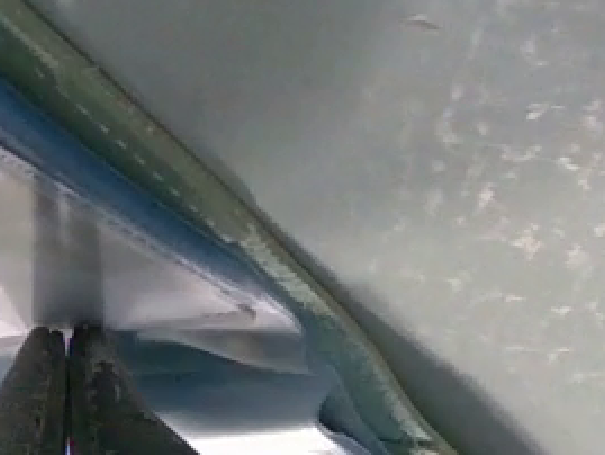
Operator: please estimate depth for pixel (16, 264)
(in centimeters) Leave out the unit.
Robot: 12.1
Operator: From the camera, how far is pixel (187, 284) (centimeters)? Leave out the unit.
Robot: 11.6
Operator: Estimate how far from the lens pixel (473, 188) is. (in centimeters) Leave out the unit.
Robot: 9.9
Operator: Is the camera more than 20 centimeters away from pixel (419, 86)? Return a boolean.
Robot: false
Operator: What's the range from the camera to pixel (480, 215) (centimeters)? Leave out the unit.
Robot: 10.3
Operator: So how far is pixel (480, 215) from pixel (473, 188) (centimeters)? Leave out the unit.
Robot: 0.5
